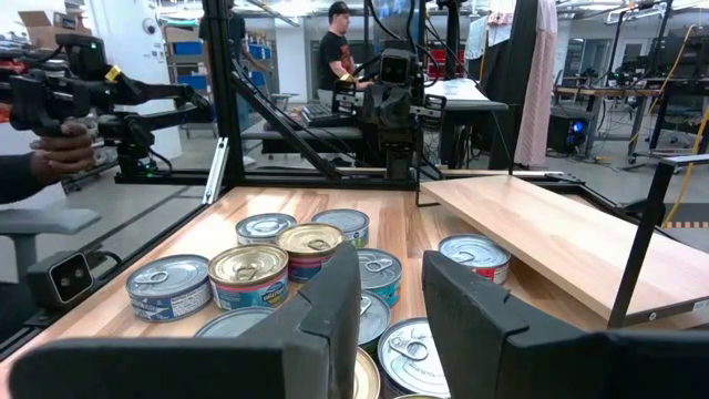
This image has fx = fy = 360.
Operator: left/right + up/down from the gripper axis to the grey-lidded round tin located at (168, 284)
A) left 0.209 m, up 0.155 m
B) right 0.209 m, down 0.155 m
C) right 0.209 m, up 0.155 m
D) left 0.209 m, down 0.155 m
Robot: D
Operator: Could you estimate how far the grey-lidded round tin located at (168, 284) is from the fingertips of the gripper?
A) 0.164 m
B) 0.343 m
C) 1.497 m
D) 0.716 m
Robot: B
